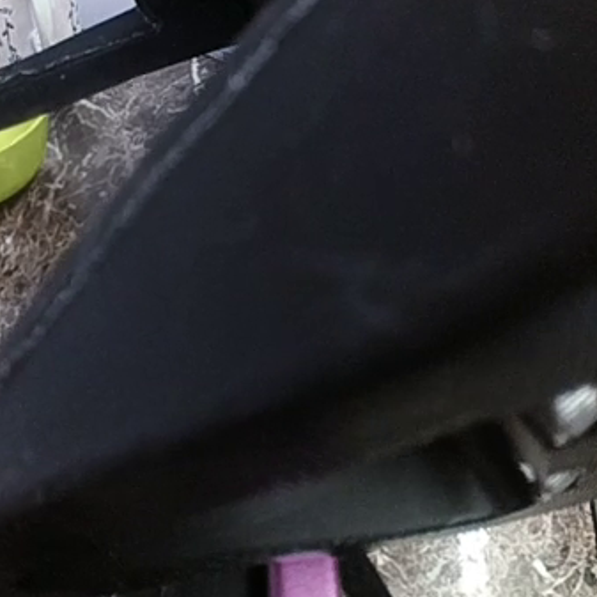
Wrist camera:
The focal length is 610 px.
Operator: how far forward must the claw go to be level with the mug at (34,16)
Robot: ~392 millimetres
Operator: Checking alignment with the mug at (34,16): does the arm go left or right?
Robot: left
